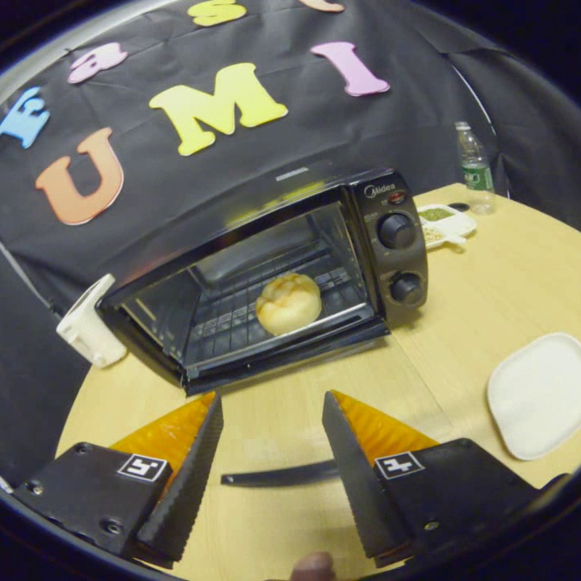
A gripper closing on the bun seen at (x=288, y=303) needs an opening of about 9 cm.
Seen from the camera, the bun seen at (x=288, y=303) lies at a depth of 33 cm.
